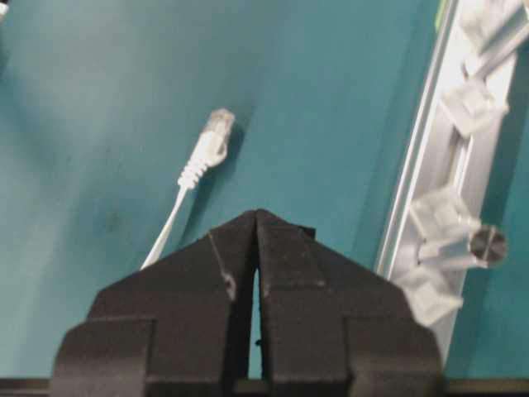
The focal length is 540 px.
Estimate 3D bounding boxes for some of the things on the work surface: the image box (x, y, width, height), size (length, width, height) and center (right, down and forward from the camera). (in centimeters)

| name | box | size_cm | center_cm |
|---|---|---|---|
| white ethernet cable | [141, 108, 94, 162] | [7.7, 1.3, 1.5] | [-3.1, -0.3, 23.5] |

